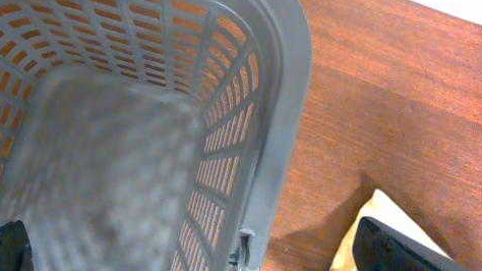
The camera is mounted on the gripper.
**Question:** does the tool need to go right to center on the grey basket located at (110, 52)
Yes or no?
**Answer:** no

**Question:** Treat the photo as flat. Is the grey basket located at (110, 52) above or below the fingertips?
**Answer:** above

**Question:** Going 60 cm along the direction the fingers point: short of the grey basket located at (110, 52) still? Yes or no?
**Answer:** no

